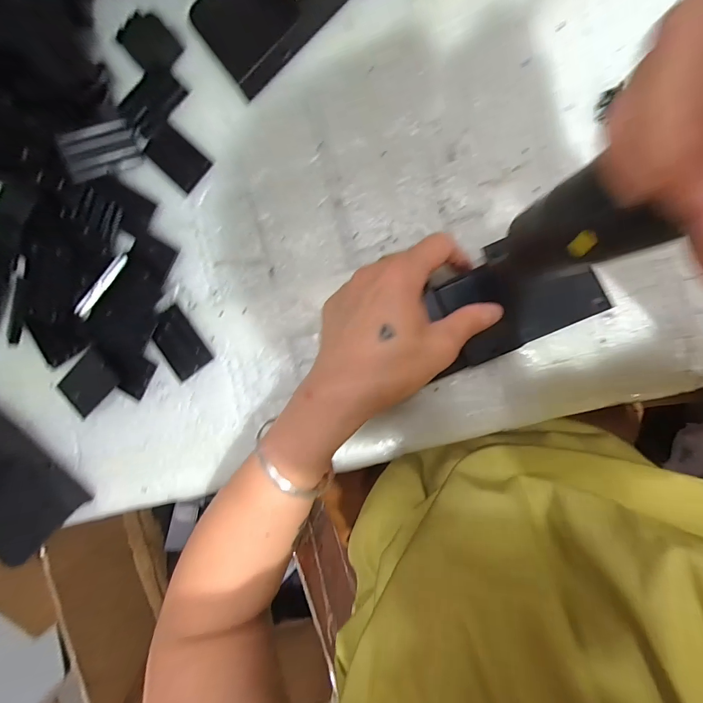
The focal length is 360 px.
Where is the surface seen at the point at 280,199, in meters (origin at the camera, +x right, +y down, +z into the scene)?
(-0.055, -0.118, 0.280)

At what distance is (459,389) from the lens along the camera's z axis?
0.870ft

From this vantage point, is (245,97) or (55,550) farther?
(55,550)

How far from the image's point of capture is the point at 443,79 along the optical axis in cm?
26.7

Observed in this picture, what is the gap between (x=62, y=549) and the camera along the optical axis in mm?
668

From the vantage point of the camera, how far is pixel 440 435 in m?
0.267

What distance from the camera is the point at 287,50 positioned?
26.8 cm

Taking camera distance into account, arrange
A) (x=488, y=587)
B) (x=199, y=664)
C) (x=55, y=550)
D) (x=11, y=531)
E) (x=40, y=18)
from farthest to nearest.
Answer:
(x=55, y=550) > (x=11, y=531) > (x=40, y=18) > (x=199, y=664) > (x=488, y=587)

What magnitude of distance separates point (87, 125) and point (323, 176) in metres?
0.199

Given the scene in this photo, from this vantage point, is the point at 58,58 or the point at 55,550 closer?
the point at 58,58

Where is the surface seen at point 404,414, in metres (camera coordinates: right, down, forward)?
(0.039, 0.047, 0.267)

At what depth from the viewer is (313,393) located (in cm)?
19.4

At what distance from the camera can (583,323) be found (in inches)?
10.13

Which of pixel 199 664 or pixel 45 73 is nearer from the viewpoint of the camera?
pixel 199 664

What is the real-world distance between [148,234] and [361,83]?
20.1 centimetres

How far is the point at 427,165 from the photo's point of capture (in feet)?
0.875

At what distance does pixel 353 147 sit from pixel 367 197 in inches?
1.56

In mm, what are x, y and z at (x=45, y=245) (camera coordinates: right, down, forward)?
(-233, -81, 274)

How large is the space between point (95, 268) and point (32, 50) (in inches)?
5.98

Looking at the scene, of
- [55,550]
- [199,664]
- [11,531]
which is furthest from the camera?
[55,550]

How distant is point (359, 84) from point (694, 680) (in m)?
0.362

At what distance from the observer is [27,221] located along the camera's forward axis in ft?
0.903

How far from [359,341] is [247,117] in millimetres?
216
